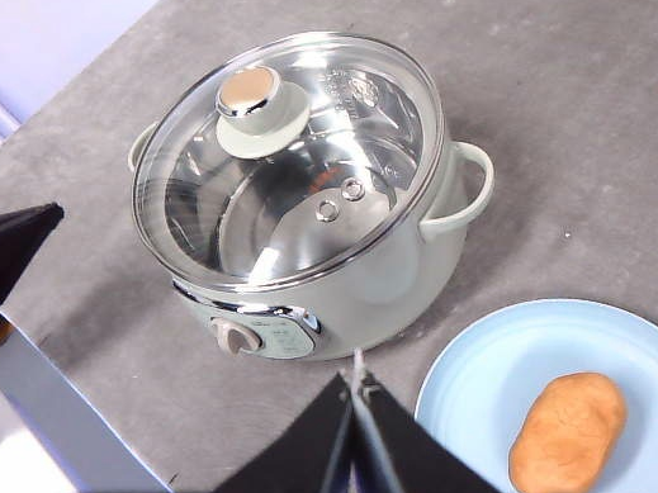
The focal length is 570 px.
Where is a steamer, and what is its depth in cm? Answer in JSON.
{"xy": [308, 188], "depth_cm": 52.7}
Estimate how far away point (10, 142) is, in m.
0.764
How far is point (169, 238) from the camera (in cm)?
41.6
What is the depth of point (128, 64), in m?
0.784
